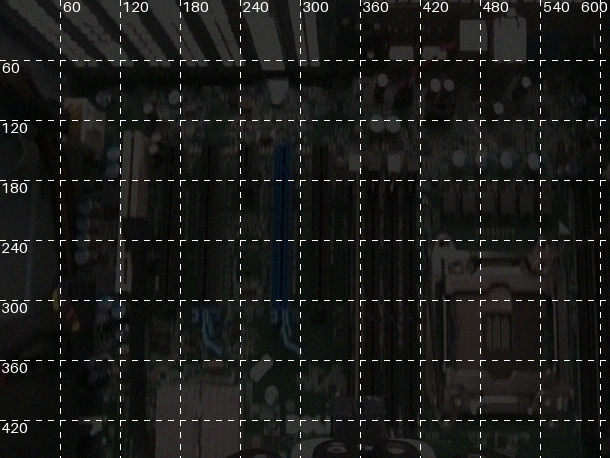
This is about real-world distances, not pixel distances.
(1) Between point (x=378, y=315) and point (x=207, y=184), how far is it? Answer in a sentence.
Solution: Measured in 3D, the distance from point (x=207, y=184) to point (x=378, y=315) is 0.117 m.
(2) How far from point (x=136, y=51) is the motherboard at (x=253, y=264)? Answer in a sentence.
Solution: The segment joining the motherboard at (x=253, y=264) and point (x=136, y=51) has a length of 0.126 m.
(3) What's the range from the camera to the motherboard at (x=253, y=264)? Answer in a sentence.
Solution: In this image, the depth of the motherboard at (x=253, y=264) is roughly 0.260 m.
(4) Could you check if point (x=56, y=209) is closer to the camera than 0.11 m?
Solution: no
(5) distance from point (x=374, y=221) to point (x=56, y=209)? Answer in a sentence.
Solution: A straight line from point (x=374, y=221) to point (x=56, y=209) would be 0.171 m long.
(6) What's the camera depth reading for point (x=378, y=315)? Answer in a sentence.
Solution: The camera is separated from point (x=378, y=315) by 0.247 m.
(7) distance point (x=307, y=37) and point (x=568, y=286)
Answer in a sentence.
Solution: The 3D distance between point (x=307, y=37) and point (x=568, y=286) comes to 0.189 m.
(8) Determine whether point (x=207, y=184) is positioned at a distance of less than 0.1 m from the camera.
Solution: no
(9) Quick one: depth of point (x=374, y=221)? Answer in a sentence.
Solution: The image puts point (x=374, y=221) at a depth of 0.255 m.
